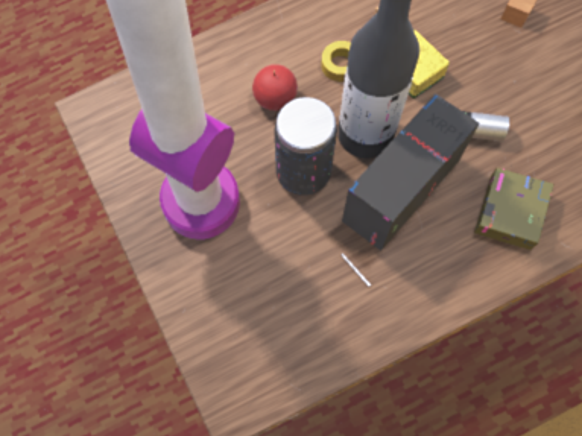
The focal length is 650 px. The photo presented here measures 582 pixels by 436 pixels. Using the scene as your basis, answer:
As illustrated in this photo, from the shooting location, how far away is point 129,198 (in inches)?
34.51

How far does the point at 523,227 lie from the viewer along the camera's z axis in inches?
32.80

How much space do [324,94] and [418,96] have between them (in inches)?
5.07

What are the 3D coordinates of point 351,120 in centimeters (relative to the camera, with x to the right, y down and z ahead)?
(7.4, -12.0, 82.9)

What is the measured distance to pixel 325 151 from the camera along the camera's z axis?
777mm

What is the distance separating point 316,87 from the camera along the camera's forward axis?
94.1 centimetres

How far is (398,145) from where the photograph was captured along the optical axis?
31.19 inches

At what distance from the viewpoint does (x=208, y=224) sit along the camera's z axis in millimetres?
825

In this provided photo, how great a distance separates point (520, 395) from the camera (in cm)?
140.6

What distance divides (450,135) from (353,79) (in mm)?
136

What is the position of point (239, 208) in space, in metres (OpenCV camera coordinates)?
(-0.069, -0.012, 0.871)

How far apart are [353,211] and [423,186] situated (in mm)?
90

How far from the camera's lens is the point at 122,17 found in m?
0.493
